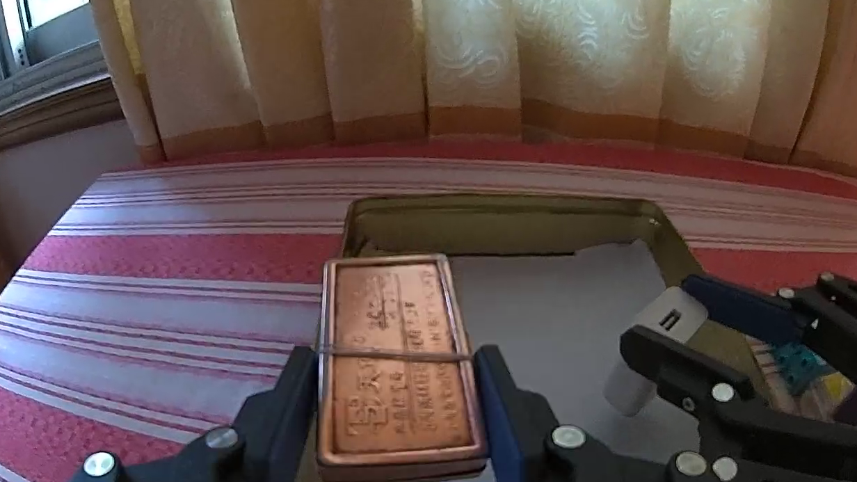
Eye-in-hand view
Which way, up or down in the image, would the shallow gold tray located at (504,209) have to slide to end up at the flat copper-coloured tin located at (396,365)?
Down
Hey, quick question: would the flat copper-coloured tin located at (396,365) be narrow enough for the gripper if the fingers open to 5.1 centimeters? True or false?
True
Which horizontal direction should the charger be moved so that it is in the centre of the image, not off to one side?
Left
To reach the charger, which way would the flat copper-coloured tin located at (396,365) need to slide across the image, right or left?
Right
